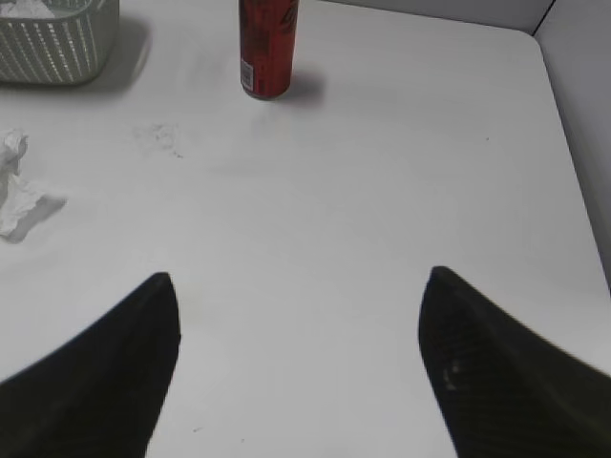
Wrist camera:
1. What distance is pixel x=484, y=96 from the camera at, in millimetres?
Around 548 millimetres.
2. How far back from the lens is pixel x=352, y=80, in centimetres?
The camera is 54.1 centimetres from pixel x=352, y=80.
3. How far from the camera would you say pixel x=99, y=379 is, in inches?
3.0 inches from the camera.
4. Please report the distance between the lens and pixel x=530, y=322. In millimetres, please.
398 millimetres, roughly.
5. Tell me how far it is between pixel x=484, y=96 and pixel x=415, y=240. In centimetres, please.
Straight line: 22.6 centimetres.
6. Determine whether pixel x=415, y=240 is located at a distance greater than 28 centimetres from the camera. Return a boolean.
True
